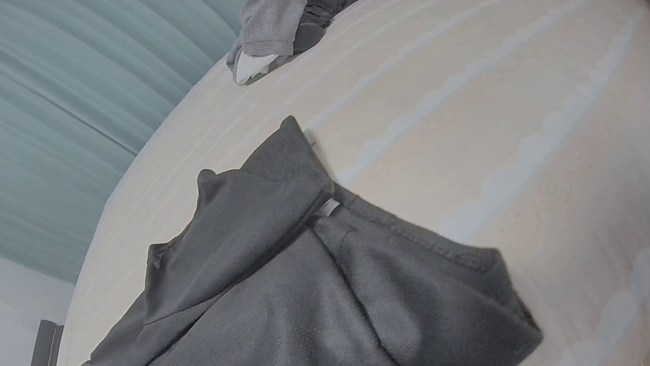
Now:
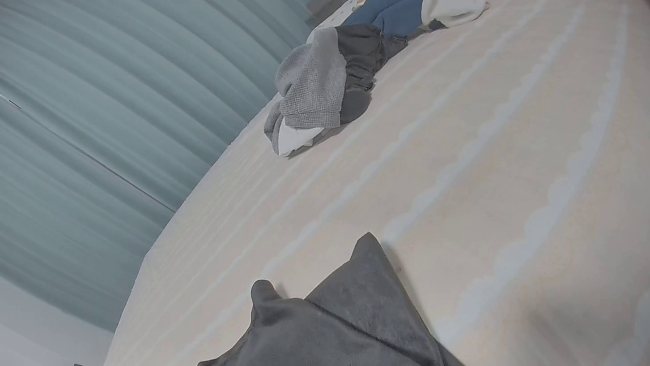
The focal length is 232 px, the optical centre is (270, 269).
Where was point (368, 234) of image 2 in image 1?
[290, 116]
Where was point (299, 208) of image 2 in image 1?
[247, 120]
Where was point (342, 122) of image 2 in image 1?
[296, 51]
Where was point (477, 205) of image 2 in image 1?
[383, 95]
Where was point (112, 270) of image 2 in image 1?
[75, 219]
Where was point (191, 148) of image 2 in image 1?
[157, 89]
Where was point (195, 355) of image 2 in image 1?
hidden
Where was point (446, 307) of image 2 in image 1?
[346, 160]
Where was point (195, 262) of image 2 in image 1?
[155, 186]
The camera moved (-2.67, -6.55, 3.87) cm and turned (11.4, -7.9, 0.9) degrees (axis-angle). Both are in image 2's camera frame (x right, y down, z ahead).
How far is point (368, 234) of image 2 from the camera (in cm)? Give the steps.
Same point in image 1: (290, 116)
Lens distortion: too large to triangulate
Depth ≈ 14.5 cm
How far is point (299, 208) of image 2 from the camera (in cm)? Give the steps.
Same point in image 1: (247, 120)
Lens distortion: too large to triangulate
Depth ≈ 27.1 cm
